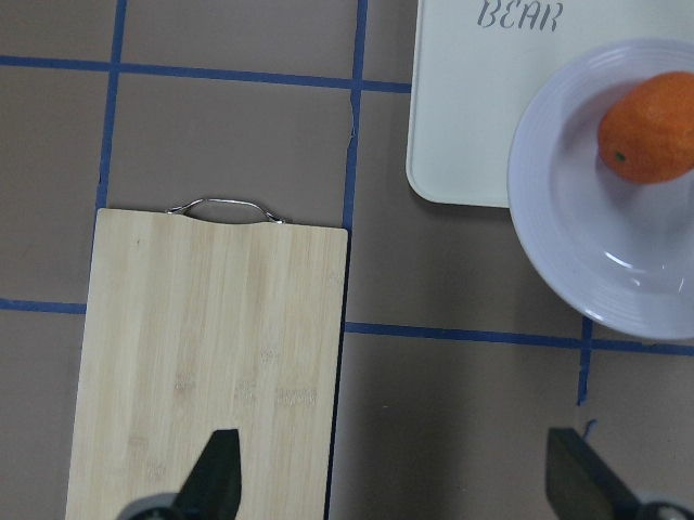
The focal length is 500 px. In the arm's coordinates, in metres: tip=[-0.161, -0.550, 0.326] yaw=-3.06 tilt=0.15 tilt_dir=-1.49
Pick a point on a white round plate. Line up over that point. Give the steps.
White round plate: pixel (608, 238)
Going straight down, the gripper lands at: (363, 334)
Offset right in the picture ≈ 0.194 m
Offset up in the picture ≈ 0.085 m
Picture right, in the arm's axes = (cos(yaw), sin(yaw)) = (cos(-3.06), sin(-3.06)) = (-0.997, -0.082)
Picture up, in the arm's axes = (-sin(yaw), cos(yaw)) = (0.082, -0.997)
Move = offset right × picture right + offset up × picture up = 0.194 × (-0.997, -0.082) + 0.085 × (0.082, -0.997) = (-0.186, -0.101) m
New position = tip + move = (-0.161, -0.550) + (-0.186, -0.101) = (-0.347, -0.651) m
Distance to move = √((-0.186)² + (-0.101)²) = 0.212 m
Already lined up (within 0.02 m)? 0.212 ≥ 0.02, so no
